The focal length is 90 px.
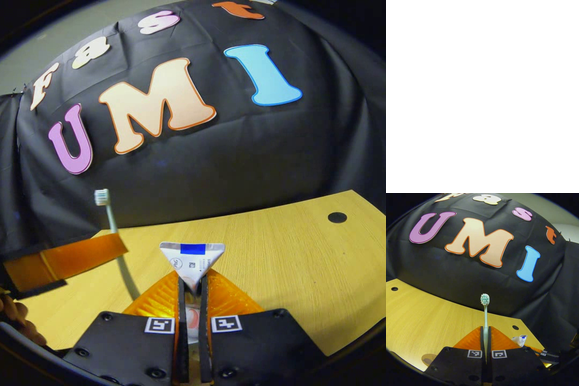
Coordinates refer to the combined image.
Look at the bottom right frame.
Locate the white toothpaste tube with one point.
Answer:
(520, 340)

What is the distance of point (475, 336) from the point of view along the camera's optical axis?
4.01 inches

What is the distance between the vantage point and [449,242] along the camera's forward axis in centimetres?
39.6

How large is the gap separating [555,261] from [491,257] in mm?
556

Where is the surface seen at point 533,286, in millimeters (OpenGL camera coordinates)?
(373, 30, -549)

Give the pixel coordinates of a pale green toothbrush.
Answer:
(485, 310)

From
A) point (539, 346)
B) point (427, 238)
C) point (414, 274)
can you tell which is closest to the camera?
point (539, 346)

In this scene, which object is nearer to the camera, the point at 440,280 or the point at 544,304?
the point at 440,280

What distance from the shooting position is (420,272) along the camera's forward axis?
43.2 cm

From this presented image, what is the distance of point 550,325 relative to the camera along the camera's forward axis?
462 millimetres

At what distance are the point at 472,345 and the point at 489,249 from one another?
1.641ft

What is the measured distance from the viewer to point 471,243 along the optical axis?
0.42 metres

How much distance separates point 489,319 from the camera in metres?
0.48

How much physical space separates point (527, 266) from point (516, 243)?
0.19 meters

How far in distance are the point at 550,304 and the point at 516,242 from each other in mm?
585

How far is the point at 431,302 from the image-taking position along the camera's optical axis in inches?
16.52

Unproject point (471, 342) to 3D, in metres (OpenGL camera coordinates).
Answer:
(-0.014, -0.074, -0.085)

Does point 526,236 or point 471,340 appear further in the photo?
point 526,236

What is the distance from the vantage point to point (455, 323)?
13.68 inches
